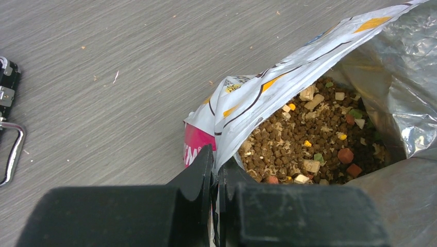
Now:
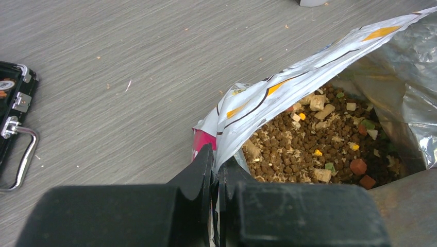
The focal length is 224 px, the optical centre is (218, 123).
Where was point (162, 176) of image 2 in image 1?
[153, 168]
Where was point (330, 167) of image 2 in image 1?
[318, 158]
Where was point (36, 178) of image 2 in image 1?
[26, 173]
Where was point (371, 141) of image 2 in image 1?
[358, 130]
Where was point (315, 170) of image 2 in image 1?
[304, 161]
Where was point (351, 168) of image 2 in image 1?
[339, 157]
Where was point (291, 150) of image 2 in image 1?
[281, 142]
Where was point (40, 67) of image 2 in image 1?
[21, 58]
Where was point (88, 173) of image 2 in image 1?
[79, 166]
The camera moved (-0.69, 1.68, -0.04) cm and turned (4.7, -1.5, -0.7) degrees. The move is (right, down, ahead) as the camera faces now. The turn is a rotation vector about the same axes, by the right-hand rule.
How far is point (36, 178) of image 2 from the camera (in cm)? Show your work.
Same point in image 1: (26, 173)
Lens distortion: small
Corrected for the turn = (26, 173) rotated by (-4.7, 1.5, 0.7) degrees = (31, 189)
Disparity in y = 189 - 178 = 11 px
Pixels from centre = 189 - 123 = 66 px
Depth = (focal length × move down - pixels from centre × move ahead) / disparity = (224 × 1.68 - 66 × (-0.04)) / 11 = (376.32 - (-2.64)) / 11 = 378.96 / 11 = 34.5 cm
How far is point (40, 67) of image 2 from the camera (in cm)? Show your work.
Same point in image 1: (21, 58)
Lens distortion: small
Corrected for the turn = (21, 58) rotated by (-4.7, 1.5, 0.7) degrees = (36, 76)
Disparity in y = 76 - 67 = 9 px, too small to triangulate
Estimated depth ≈ 39.8 cm
